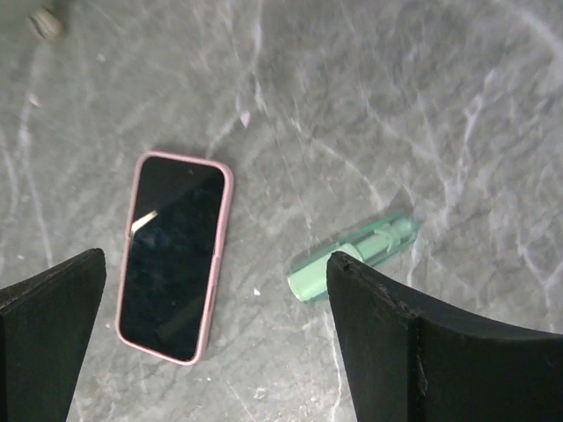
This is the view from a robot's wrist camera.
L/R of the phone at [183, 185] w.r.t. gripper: Left.
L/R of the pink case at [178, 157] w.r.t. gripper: Left.
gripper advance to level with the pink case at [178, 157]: 12.3 centimetres.
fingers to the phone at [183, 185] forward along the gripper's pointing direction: 10.8 centimetres.
